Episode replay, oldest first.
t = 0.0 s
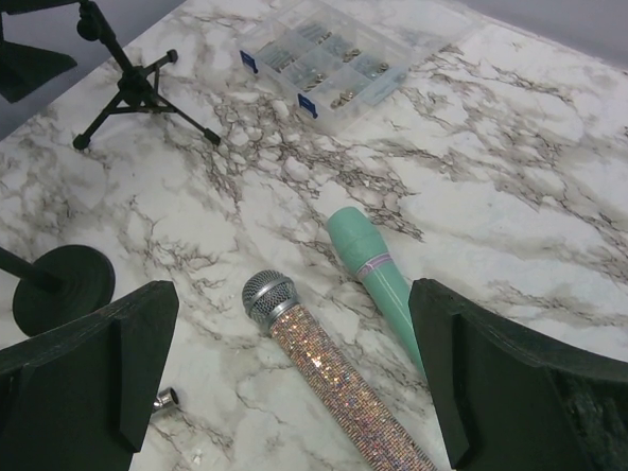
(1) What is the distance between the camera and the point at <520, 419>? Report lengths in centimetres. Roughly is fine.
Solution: 7 cm
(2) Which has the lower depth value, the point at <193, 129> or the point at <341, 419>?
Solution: the point at <341, 419>
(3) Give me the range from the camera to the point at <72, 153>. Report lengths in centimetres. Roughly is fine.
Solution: 55 cm
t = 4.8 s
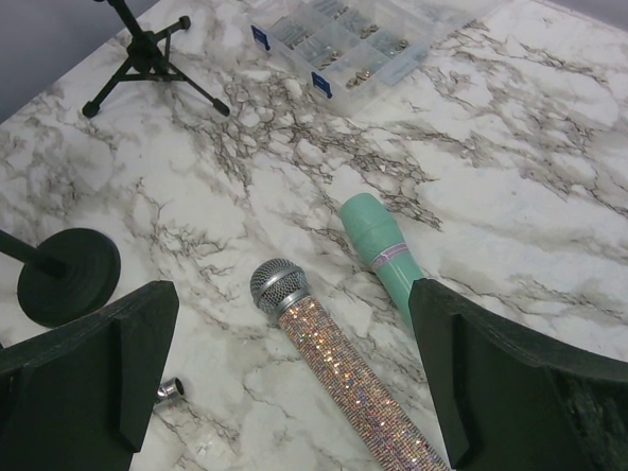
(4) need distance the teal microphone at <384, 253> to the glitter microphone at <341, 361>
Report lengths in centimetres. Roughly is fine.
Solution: 10 cm
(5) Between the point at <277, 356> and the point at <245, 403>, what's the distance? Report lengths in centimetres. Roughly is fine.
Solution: 5 cm
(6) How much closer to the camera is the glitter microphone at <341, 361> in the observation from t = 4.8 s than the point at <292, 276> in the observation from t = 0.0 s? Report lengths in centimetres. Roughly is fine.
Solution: 10 cm
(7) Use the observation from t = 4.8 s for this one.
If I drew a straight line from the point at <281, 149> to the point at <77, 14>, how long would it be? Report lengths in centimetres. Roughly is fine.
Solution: 40 cm
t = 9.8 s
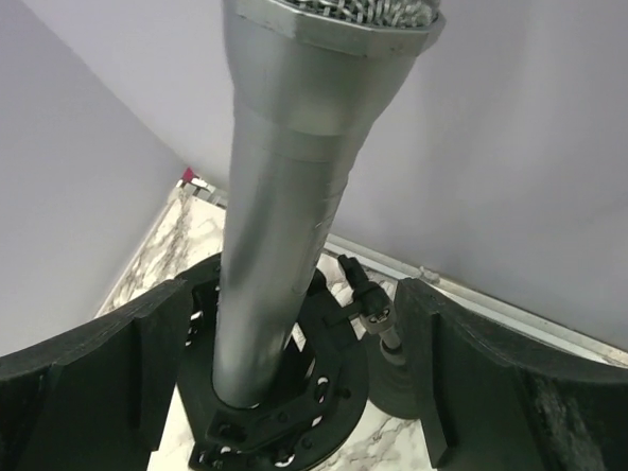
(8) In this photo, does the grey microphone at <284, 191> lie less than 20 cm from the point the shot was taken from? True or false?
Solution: true
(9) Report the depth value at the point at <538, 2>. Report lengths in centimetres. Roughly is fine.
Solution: 16 cm
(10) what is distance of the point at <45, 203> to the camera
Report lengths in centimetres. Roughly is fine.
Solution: 46 cm
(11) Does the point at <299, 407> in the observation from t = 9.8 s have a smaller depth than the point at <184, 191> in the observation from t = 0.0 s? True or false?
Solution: true
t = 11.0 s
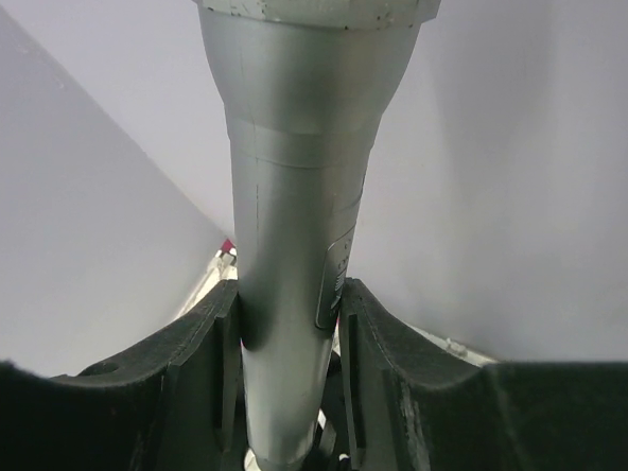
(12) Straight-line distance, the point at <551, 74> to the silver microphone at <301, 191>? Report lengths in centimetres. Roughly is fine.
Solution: 14 cm
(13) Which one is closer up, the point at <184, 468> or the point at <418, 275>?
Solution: the point at <184, 468>
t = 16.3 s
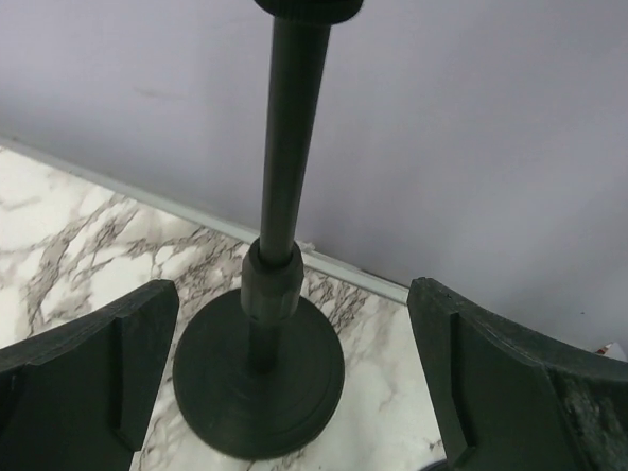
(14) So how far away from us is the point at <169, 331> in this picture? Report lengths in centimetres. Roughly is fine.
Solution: 14 cm
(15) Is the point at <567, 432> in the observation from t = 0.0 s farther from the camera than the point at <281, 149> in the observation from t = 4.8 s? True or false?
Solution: false
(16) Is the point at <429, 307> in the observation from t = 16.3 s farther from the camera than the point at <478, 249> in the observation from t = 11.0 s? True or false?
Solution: false
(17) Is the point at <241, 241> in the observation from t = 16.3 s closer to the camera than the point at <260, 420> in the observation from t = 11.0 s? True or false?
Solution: false
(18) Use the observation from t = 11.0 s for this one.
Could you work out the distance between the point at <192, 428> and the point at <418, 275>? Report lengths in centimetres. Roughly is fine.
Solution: 36 cm
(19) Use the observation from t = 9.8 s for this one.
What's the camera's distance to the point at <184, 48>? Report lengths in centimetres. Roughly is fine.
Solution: 32 cm
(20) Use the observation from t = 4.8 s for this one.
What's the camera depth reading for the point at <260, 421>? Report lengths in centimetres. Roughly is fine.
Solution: 35 cm
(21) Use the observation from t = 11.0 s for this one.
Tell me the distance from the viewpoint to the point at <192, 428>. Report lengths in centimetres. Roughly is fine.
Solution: 8 cm
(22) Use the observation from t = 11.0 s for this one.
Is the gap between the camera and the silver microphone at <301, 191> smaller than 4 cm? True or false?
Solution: false
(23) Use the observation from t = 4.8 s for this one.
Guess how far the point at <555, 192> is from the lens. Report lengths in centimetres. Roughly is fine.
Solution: 40 cm
